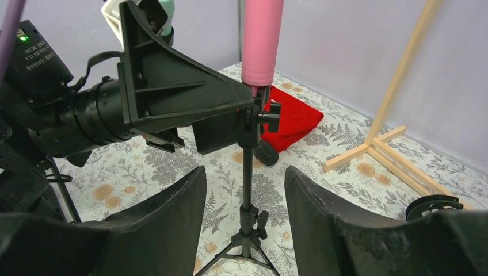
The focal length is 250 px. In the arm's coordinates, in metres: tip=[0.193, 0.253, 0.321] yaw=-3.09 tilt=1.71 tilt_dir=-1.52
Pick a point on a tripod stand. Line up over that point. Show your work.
Tripod stand: pixel (253, 117)
Where the gripper would land: below the picture
Offset right in the picture ≈ 0.006 m
Offset up in the picture ≈ 0.069 m
Picture right, in the arm's axes = (cos(yaw), sin(yaw)) = (cos(-3.09), sin(-3.09)) = (-0.999, -0.052)
Picture up, in the arm's axes = (-sin(yaw), cos(yaw)) = (0.052, -0.999)
Move = offset right * picture right + offset up * picture up = 0.006 * (-0.999, -0.052) + 0.069 * (0.052, -0.999) = (-0.002, -0.069) m
New position = tip + move = (0.193, 0.253) + (-0.002, -0.069) = (0.191, 0.184) m
Length of the move = sqrt((-0.002)^2 + (-0.069)^2) = 0.069 m
Lined up already (within 0.02 m)? 0.069 >= 0.02, so no
